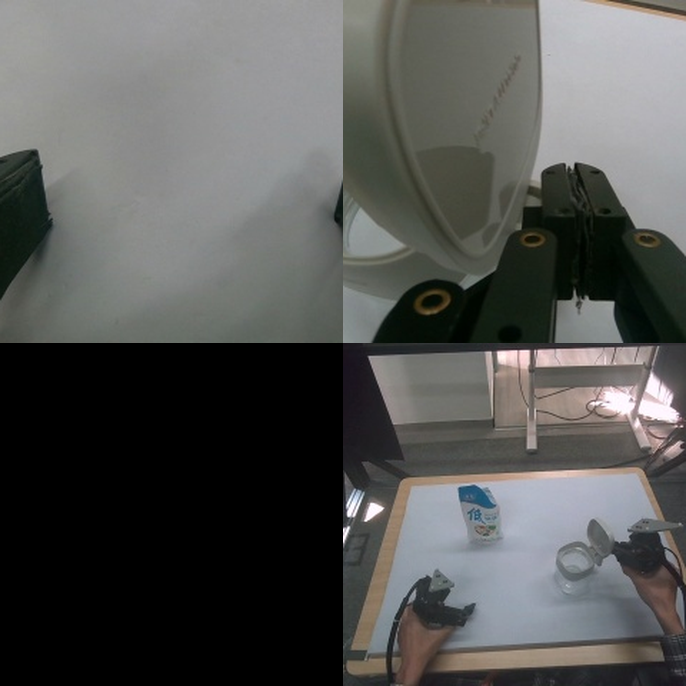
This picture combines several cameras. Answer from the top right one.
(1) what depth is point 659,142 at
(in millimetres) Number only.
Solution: 240
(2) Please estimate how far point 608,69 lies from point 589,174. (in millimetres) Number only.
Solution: 237
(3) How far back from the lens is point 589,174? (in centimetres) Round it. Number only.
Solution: 11
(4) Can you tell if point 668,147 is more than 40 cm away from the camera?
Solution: No.
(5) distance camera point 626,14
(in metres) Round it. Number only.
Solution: 0.37
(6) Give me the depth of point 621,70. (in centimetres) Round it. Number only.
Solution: 30
